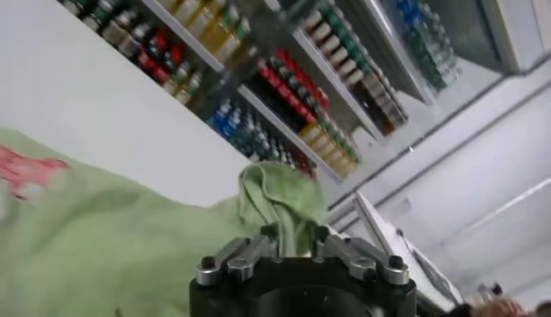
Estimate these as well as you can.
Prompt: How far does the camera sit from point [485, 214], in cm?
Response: 265.4

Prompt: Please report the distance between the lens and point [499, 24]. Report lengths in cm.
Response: 134.7

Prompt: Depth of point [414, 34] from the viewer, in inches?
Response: 56.4

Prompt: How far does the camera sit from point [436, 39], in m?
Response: 1.474

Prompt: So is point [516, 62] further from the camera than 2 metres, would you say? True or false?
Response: false

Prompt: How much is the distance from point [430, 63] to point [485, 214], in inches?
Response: 75.1

